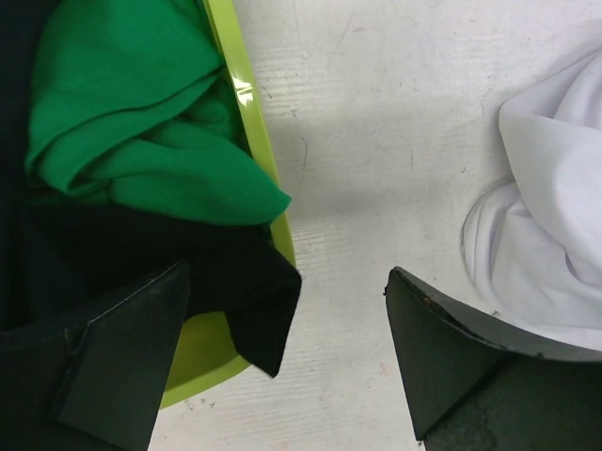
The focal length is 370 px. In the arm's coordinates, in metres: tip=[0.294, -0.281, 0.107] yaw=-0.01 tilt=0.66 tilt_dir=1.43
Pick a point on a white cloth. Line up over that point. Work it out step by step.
White cloth: at (531, 246)
Going straight down, the gripper lands at: (286, 272)
Error right in the picture: about 0.135 m
Error up in the picture: about -0.004 m
Picture right, in the arm's axes = (cos(yaw), sin(yaw)) = (cos(-0.01), sin(-0.01)) = (1.000, -0.010)
Picture up, in the arm's axes = (-sin(yaw), cos(yaw)) = (0.010, 1.000)
Move = error right * picture right + error up * picture up = 0.135 * (1.000, -0.010) + (-0.004) * (0.010, 1.000) = (0.135, -0.005) m
New position = tip + move = (0.294, -0.281) + (0.135, -0.005) = (0.429, -0.286) m
Length of the move = sqrt(0.135^2 + (-0.005)^2) = 0.135 m
Lined up already (within 0.02 m)? 0.135 >= 0.02, so no
